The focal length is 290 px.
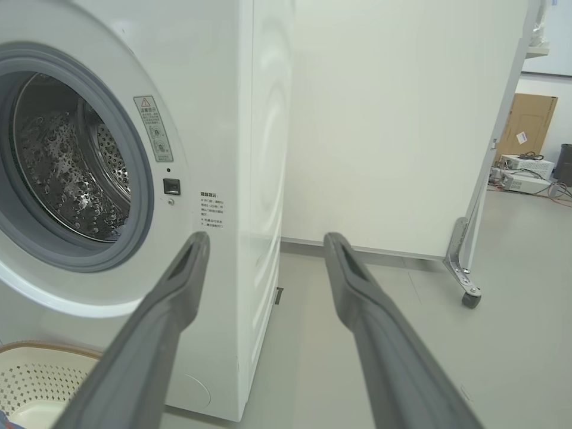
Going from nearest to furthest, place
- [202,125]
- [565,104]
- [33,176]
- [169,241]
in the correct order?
1. [202,125]
2. [169,241]
3. [33,176]
4. [565,104]

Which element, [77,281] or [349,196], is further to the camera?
[349,196]

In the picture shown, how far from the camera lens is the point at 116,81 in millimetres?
330

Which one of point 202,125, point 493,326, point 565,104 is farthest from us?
point 565,104

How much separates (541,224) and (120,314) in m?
2.170

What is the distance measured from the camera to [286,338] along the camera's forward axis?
76.5 centimetres

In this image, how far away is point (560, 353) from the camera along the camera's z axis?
30.77 inches

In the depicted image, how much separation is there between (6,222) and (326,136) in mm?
858

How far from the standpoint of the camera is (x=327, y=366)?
687 millimetres

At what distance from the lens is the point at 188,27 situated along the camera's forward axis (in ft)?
0.957

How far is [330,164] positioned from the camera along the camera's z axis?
1023mm

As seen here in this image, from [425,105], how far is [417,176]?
0.212 meters

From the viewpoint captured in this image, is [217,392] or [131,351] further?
[217,392]

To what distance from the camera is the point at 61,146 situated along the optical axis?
49.0cm

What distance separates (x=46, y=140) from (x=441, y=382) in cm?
62.9

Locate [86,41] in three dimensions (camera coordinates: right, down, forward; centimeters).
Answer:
(-22.6, -19.7, 31.6)

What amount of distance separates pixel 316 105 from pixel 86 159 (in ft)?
2.256

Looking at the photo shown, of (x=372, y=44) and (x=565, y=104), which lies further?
(x=565, y=104)

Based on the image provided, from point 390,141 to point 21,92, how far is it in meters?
0.919

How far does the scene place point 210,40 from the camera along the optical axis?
0.968ft

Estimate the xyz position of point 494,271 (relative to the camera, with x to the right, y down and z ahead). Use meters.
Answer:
(0.803, 0.222, 1.190)

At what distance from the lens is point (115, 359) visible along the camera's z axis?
56 mm

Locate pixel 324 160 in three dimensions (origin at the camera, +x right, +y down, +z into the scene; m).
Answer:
(0.124, -0.181, 1.019)
